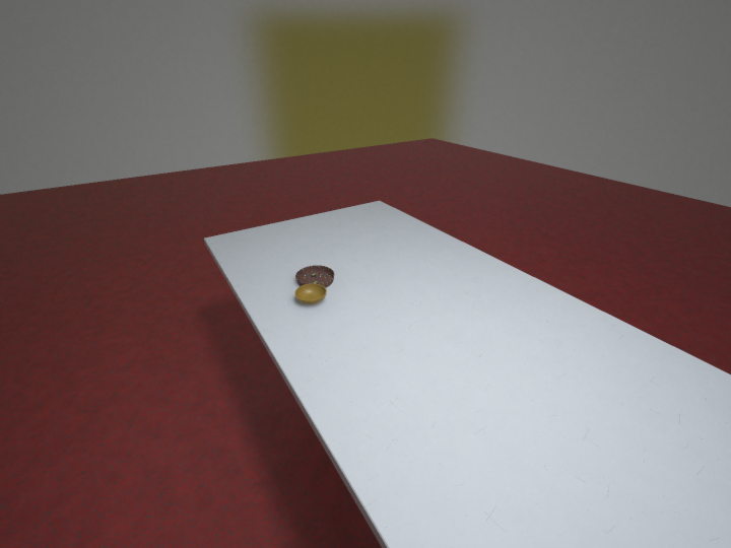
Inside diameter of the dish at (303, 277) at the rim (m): 0.116
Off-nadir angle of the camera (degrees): 60
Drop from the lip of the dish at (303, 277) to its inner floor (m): 0.020
